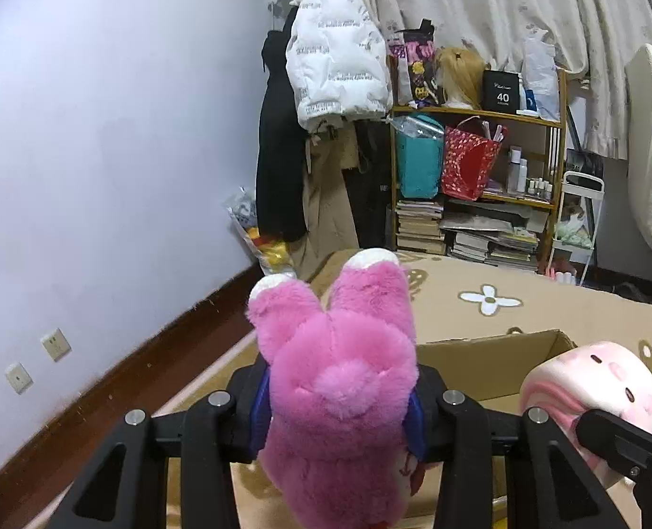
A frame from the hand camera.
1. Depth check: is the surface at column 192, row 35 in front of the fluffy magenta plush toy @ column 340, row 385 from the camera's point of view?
No
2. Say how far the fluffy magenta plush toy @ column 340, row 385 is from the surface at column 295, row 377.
Approx. 1.4 centimeters
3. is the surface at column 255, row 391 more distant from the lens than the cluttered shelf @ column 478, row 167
No
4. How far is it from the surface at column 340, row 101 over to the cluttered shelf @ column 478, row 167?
Approx. 53.7 centimeters
